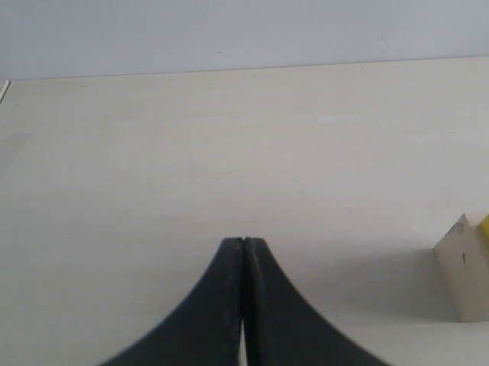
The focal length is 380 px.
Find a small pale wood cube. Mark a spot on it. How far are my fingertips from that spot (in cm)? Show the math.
Where the fingertips would meet: pixel (248, 266), depth ≈ 12.0 cm
Small pale wood cube: pixel (462, 251), depth ≈ 36.9 cm
Forward = object depth − fingertip depth = 36.9 − 12.0 = 24.9 cm
Right of the fingertips ≈ 21.2 cm
Down from the fingertips ≈ 5.1 cm
Total distance = √(forward² + right² + down²) = √(24.9² + 21.2² + 5.1²) = 33.1 cm
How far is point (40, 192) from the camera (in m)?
0.49
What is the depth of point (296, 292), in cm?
8.6
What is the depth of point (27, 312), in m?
0.40
